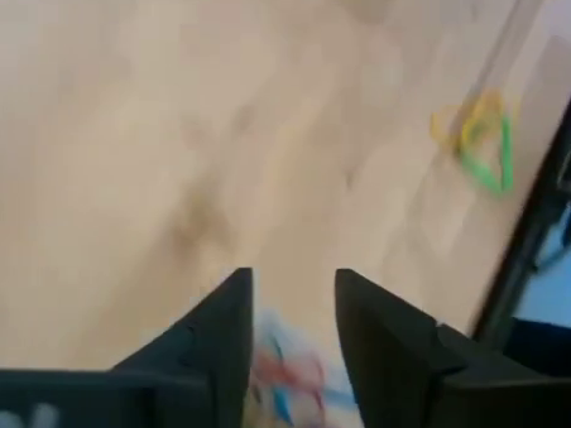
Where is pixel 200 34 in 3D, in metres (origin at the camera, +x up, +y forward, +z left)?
(0.119, 0.267, 0.057)

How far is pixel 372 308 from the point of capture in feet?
0.267

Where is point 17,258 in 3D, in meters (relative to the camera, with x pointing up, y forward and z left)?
(-0.024, 0.210, 0.148)

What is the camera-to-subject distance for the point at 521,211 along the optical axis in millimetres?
358

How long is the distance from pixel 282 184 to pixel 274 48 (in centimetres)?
9.7

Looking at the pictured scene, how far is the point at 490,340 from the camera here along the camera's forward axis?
32.6cm

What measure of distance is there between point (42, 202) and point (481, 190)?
320 mm

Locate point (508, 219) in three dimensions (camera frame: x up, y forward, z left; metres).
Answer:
(-0.004, 0.351, -0.180)

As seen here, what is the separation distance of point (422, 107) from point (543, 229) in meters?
0.143

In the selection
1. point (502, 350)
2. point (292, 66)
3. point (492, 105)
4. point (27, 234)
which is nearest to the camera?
point (27, 234)

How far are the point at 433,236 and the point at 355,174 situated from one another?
79 mm

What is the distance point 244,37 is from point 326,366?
0.752 ft

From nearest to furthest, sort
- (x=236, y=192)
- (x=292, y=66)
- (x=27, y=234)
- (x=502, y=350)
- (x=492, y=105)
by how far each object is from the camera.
(x=27, y=234), (x=236, y=192), (x=292, y=66), (x=502, y=350), (x=492, y=105)

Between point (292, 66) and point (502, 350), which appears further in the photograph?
point (502, 350)

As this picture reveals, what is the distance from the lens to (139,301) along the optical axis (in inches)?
9.15

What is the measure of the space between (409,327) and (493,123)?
334 mm

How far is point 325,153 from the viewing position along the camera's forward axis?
29.2 centimetres

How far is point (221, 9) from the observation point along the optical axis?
0.901 feet

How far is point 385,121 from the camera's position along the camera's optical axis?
0.316m

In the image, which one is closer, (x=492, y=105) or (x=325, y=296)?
(x=325, y=296)

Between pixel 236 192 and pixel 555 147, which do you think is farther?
pixel 555 147

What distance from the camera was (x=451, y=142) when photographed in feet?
1.107

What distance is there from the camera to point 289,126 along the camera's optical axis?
28.4 cm
